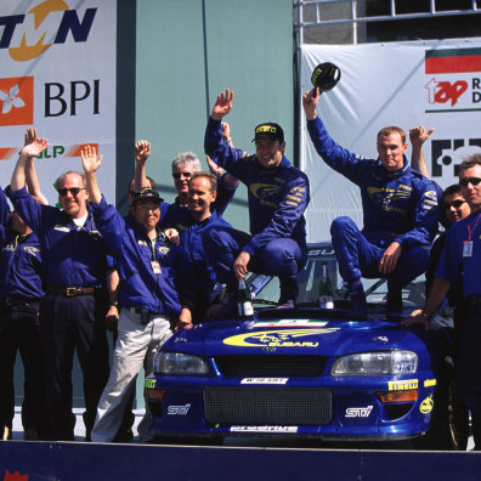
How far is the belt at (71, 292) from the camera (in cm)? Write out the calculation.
Edge pixels: (46, 291), (96, 291)
Real size ≈ 34.2 cm
Size in pixels = 96 - 46 = 50 px
Focal length ≈ 1700 px
Depth = focal length × real size / size in pixels = 1700 × 34.2 / 50 = 1162.8 cm
